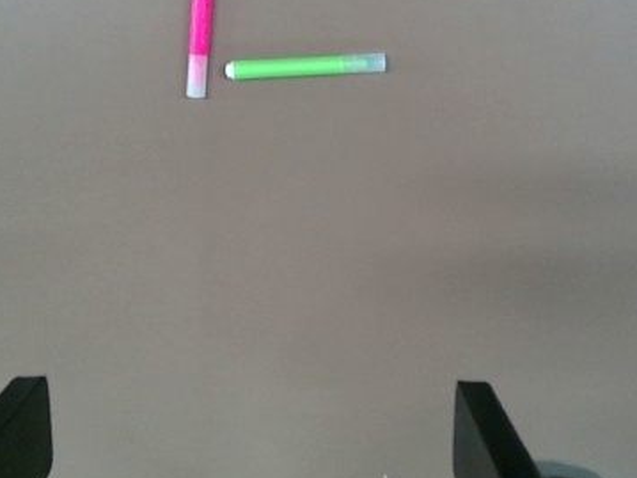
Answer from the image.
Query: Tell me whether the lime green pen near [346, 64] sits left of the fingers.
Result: No
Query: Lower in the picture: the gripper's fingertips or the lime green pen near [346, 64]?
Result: The gripper's fingertips
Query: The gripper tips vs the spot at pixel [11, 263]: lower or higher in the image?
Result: Lower
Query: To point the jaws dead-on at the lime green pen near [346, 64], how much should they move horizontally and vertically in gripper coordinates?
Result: Right by 4.9 cm / up by 8.1 cm
